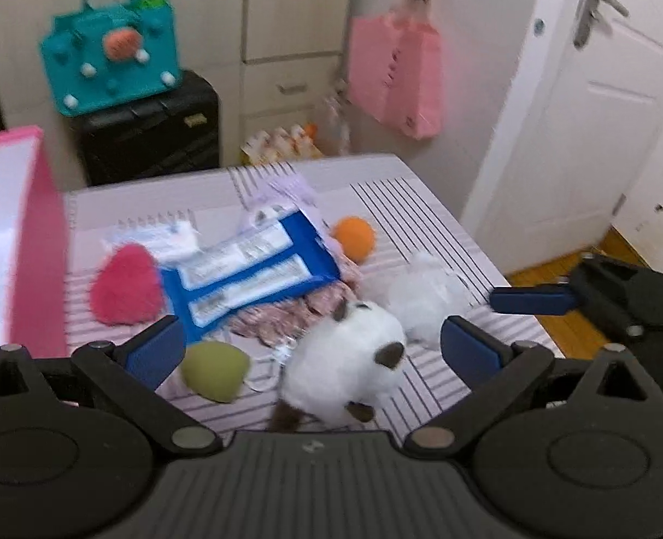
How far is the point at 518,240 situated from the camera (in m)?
1.15

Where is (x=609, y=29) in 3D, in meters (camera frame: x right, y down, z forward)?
(0.669, -0.532, 0.666)

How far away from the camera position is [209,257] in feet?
1.02

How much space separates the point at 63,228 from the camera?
31.4 cm

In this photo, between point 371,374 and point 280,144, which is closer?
point 371,374

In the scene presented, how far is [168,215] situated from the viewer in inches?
14.53

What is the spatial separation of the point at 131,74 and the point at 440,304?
77.4cm

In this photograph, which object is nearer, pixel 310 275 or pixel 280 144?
pixel 310 275

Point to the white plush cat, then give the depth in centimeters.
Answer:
[350,363], 22.4 centimeters

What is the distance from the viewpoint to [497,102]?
2.433ft

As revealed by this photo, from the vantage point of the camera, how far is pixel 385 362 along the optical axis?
0.742ft

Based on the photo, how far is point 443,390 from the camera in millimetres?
288

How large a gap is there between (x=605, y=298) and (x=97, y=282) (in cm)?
32.6

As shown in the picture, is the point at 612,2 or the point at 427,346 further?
the point at 612,2

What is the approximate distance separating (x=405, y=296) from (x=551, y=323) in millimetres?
1139

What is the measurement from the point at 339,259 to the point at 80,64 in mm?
713

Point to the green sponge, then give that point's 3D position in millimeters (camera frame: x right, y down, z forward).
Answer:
(216,371), at (-71, 65, 242)

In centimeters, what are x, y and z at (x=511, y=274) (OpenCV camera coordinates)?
(61.5, 2.7, 130.1)

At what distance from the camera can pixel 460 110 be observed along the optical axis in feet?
2.74
